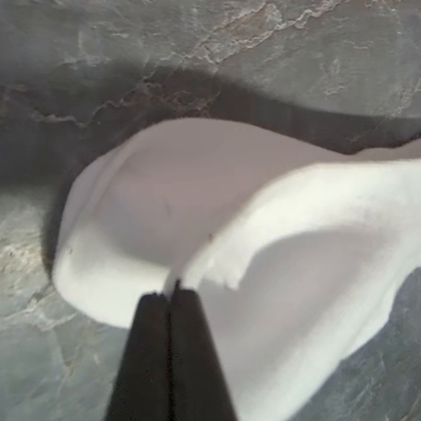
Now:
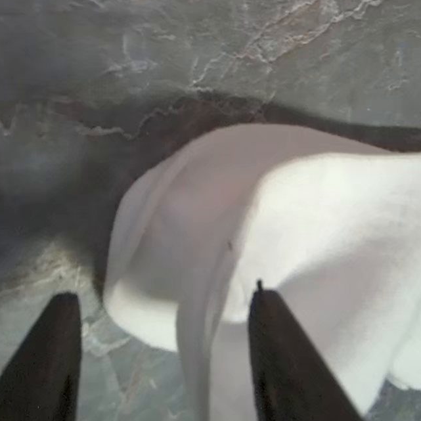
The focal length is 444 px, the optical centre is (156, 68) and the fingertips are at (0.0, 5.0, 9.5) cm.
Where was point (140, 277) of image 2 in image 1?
[88, 257]
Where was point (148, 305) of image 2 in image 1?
[97, 284]
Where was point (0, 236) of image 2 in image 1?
out of view
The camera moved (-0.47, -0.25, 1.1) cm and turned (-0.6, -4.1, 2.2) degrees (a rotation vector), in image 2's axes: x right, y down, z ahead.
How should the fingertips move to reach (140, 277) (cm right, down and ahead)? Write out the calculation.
Match in image 1: (88, 257)
Lens distortion: small
Without the rotation = (88, 257) rotated by (0.6, 4.1, -2.2) degrees = (128, 252)
Shift in y = 252 - 277 = -25 px
Pixels from centre = 252 - 68 = 184 px
Depth = (focal length · move down - pixels from centre · move ahead) / shift = (444 · (-0.25) - 184 · 1.1) / (-25) = (-111 - 202.4) / (-25) = -313.4 / (-25) = 12.5 cm
Right of the camera ≈ -0.5 cm
Down from the camera ≈ 5.5 cm
From the fingertips = (right, down, depth) - fingertips = (-0.5, 5.5, 12.5) - (0.0, 5.0, 9.5) = (-0.5, 0.5, 3.0) cm
Is that point where the fingertips would close? no
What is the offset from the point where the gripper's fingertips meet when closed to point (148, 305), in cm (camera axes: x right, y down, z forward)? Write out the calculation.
Match in image 1: (97, 284)
Lens distortion: small
Without the rotation = (97, 284) rotated by (0.6, 4.1, -2.2) degrees = (137, 278)
Shift in y = 278 - 305 = -27 px
Pixels from centre = 278 - 68 = 210 px
Depth = (focal length · move down - pixels from centre · move ahead) / shift = (444 · (-0.25) - 210 · 1.1) / (-27) = (-111 - 231) / (-27) = -342 / (-27) = 12.7 cm
Right of the camera ≈ -0.2 cm
Down from the camera ≈ 6.4 cm
From the fingertips = (right, down, depth) - fingertips = (-0.2, 6.4, 12.7) - (0.0, 5.0, 9.5) = (-0.2, 1.4, 3.2) cm
Is that point where the fingertips would close? no
